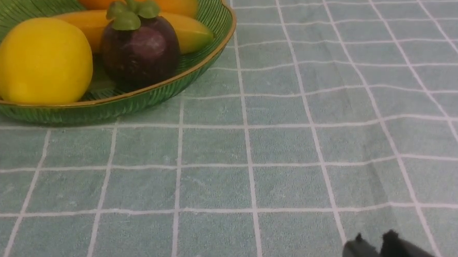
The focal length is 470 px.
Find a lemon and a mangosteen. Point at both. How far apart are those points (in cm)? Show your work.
Lemon: pixel (42, 63), depth ≈ 32.0 cm
Mangosteen: pixel (140, 50), depth ≈ 33.9 cm
Gap in the image plane ≈ 6.6 cm
Depth gap = 33.9 − 32.0 = 1.9 cm
Total distance = √(gap in the image plane² + depth gap²) = √(6.6² + 1.9²) = 6.9 cm
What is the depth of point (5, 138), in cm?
34.4
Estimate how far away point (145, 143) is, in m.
0.334
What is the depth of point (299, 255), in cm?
25.9
